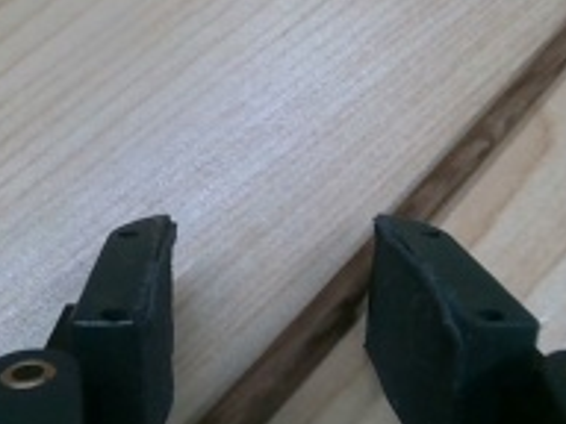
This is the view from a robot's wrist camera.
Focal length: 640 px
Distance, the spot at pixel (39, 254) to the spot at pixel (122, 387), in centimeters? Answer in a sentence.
Taking depth into account, the spot at pixel (39, 254) and the spot at pixel (122, 387) are 5.1 centimeters apart.

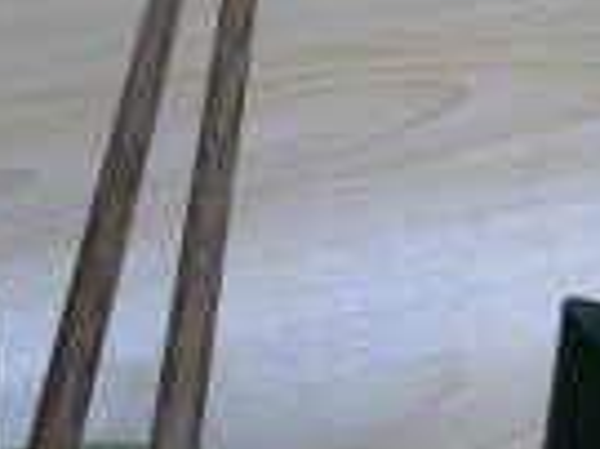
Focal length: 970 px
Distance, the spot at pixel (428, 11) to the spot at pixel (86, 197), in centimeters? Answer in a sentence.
Taking depth into account, the spot at pixel (428, 11) and the spot at pixel (86, 197) are 9.4 centimeters apart.

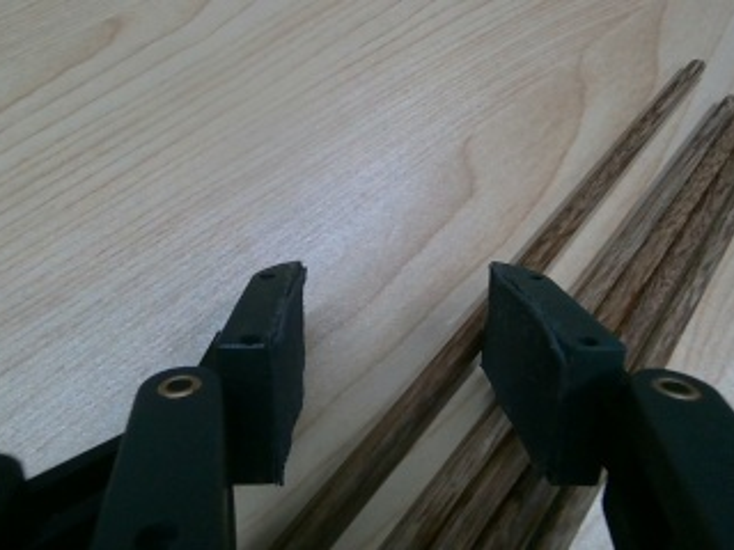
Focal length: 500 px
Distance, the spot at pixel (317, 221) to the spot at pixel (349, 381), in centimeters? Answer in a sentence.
Taking depth into account, the spot at pixel (317, 221) and the spot at pixel (349, 381) are 4.0 centimeters apart.

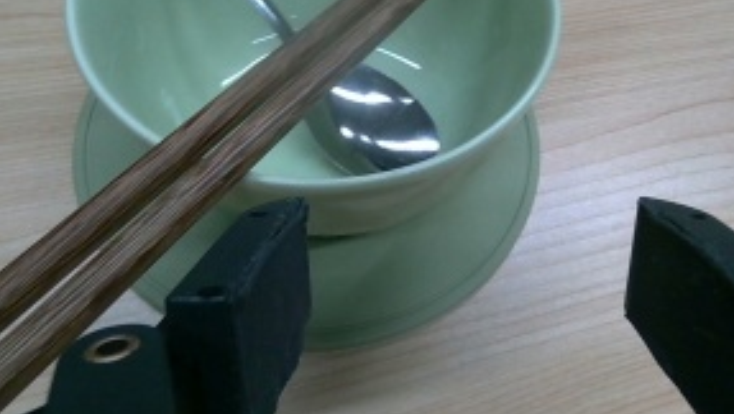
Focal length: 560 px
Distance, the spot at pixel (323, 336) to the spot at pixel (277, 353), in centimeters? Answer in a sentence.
Taking depth into account, the spot at pixel (323, 336) and the spot at pixel (277, 353) are 8.5 centimeters apart.

